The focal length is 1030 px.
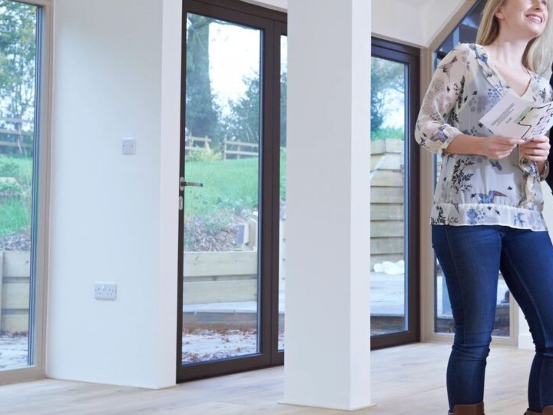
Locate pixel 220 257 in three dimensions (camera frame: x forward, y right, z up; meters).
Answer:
(5.74, -0.30, -0.27)

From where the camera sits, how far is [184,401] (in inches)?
186

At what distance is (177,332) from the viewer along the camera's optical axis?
546cm

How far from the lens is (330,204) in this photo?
4.53 metres

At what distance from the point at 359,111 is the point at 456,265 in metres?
2.00

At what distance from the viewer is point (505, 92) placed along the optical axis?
2496 mm

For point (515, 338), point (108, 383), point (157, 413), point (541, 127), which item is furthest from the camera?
point (515, 338)

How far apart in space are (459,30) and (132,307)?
127 inches

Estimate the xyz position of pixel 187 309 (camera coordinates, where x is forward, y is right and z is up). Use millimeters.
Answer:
(5563, -463, -534)

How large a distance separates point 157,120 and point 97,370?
1.33m

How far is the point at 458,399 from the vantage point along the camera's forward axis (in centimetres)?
264

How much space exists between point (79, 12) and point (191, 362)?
1.96 m

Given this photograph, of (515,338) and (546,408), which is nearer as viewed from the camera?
(546,408)

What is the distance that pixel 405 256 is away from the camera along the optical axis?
282 inches

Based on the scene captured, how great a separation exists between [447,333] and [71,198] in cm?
292

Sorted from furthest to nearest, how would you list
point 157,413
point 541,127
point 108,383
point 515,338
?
point 515,338, point 108,383, point 157,413, point 541,127

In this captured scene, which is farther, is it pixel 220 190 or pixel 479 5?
pixel 479 5

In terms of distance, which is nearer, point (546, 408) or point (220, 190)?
point (546, 408)

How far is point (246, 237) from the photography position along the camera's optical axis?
19.2 ft

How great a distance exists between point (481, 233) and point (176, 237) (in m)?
2.96

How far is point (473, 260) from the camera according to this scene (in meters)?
2.56

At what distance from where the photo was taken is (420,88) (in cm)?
718

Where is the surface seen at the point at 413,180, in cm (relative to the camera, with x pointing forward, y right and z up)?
(719, 96, 18)
